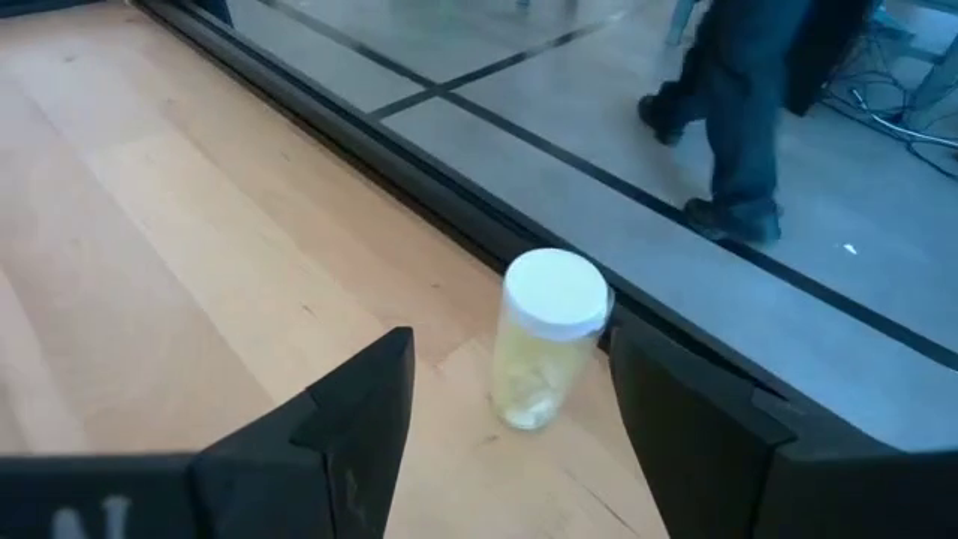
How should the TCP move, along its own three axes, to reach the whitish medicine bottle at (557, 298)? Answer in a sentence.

It's 1.0 cm right, 0.4 cm up and 1.7 cm forward.

